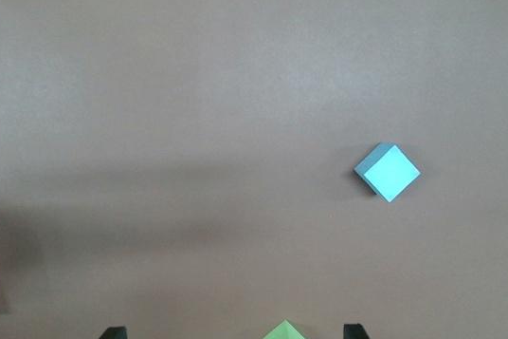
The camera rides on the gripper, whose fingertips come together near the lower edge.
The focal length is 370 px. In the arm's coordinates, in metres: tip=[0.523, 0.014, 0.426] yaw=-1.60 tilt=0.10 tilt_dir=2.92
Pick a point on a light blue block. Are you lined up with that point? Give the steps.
Light blue block: pixel (386, 170)
Going straight down, the gripper lands at: (256, 177)
Offset right in the picture ≈ 0.187 m
Offset up in the picture ≈ 0.016 m
Picture right, in the arm's axes = (cos(yaw), sin(yaw)) = (cos(-1.60), sin(-1.60)) = (-0.029, -1.000)
Picture up, in the arm's axes = (-sin(yaw), cos(yaw)) = (1.000, -0.029)
Move = offset right × picture right + offset up × picture up = 0.187 × (-0.029, -1.000) + 0.016 × (1.000, -0.029) = (0.011, -0.187) m
Goal = tip + move = (0.523, 0.014) + (0.011, -0.187) = (0.534, -0.173) m
Distance to move = √(0.011² + (-0.187)²) = 0.187 m
Lined up (within 0.02 m)? 0.187 ≥ 0.02, so no
